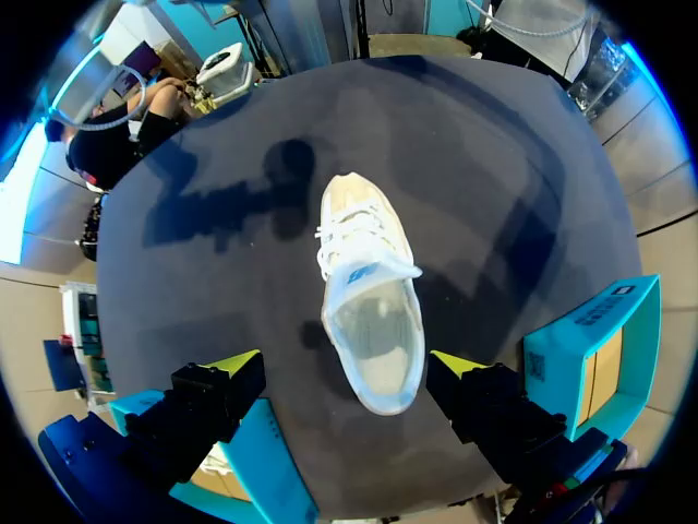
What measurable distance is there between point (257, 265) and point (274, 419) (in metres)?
0.25

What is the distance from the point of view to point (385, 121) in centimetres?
34.1

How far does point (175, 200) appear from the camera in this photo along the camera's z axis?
382 mm

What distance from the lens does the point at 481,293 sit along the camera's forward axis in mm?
289

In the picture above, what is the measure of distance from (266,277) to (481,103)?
53.6 centimetres

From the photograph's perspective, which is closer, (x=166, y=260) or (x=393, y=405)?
(x=393, y=405)

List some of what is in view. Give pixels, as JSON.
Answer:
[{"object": "sneaker", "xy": [371, 296]}]

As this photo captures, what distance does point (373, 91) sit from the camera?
0.35 metres

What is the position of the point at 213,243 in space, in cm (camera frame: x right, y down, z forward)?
(-23.2, -4.1, 35.2)

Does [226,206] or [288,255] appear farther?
[226,206]

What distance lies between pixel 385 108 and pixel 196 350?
1.833 ft

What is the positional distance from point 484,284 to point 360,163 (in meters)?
0.26

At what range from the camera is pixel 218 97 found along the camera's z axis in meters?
1.12

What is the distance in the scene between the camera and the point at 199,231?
1.182 feet

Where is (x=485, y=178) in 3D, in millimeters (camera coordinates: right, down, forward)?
(228, -146, 308)

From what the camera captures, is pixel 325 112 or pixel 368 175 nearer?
pixel 368 175

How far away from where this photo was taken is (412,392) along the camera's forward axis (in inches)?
7.42

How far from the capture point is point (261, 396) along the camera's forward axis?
0.31 meters
